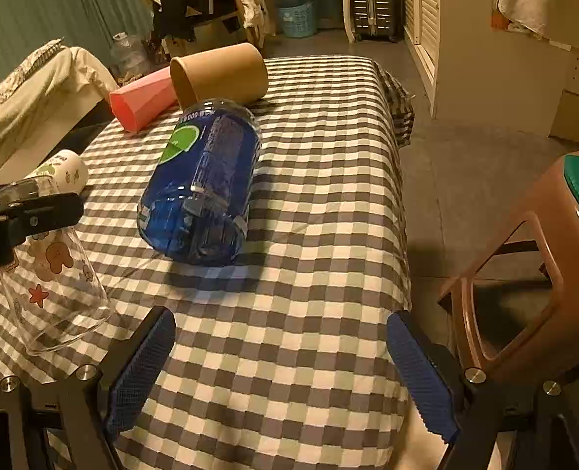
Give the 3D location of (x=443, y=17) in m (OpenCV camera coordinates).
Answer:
(0.540, -0.747, 0.749)

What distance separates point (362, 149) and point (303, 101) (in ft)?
0.383

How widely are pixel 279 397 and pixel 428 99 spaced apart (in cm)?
144.6

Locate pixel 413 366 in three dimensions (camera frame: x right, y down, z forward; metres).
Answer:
(0.040, 0.042, 0.086)

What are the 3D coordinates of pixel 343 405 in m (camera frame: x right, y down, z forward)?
(0.026, 0.079, 0.124)

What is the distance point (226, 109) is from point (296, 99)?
14.8 centimetres

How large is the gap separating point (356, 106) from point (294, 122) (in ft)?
0.219

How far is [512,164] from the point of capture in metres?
0.888

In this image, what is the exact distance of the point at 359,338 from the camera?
0.472ft

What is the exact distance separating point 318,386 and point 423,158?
1.012 m

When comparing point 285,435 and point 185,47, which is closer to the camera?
point 285,435

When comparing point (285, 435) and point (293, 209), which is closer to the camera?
point (285, 435)

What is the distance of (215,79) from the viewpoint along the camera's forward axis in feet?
0.868

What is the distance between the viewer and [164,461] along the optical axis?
11.4 centimetres

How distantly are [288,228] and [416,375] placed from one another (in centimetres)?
13.3

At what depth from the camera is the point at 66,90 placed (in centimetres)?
103.4

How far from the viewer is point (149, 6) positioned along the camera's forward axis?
137.9 centimetres

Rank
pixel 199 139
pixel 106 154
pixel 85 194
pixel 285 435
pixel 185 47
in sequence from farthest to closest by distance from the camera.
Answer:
pixel 185 47 → pixel 106 154 → pixel 85 194 → pixel 199 139 → pixel 285 435

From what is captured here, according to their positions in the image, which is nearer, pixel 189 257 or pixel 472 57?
pixel 189 257

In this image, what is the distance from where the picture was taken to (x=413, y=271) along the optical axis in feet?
2.380

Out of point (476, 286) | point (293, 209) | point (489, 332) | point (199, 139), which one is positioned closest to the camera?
point (199, 139)

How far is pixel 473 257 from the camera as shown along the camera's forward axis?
0.713 metres

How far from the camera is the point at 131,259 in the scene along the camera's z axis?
0.678 ft
